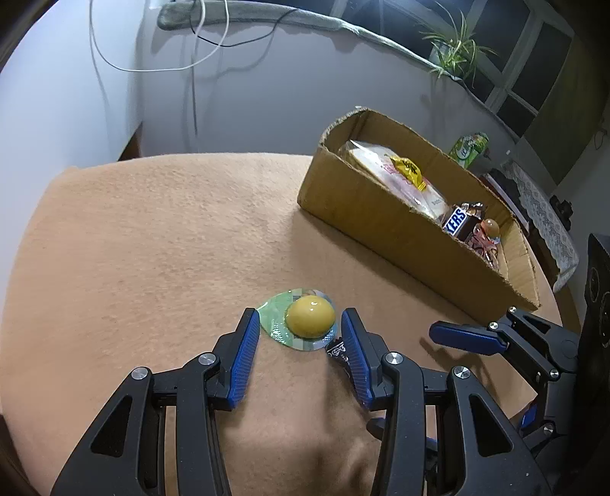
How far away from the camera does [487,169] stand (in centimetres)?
74.2

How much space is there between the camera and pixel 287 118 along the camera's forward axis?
57.5cm

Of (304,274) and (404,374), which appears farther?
(304,274)

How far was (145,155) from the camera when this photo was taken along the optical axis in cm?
53.5

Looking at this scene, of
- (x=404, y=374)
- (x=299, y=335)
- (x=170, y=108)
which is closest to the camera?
(x=404, y=374)

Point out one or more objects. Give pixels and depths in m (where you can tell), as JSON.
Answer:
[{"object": "green carton", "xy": [469, 147], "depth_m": 0.688}, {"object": "yellow dome-shaped jelly cup", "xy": [310, 318], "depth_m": 0.129}, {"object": "plant", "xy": [454, 50]}]

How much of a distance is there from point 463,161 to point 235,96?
0.87m

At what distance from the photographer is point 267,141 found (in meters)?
0.62

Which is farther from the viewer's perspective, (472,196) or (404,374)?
(472,196)

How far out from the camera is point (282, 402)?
4.36 inches

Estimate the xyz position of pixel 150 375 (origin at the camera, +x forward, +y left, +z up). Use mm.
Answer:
(63, 54, -44)

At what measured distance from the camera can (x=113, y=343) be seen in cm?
9.8

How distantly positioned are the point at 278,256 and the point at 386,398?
0.12 meters

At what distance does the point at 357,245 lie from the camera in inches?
7.49

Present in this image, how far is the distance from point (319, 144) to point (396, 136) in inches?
6.47

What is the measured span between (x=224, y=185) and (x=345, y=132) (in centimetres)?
12.8

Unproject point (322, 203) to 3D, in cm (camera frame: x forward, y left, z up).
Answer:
(17.7, -1.6, 3.9)

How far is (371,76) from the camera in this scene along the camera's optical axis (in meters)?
0.49
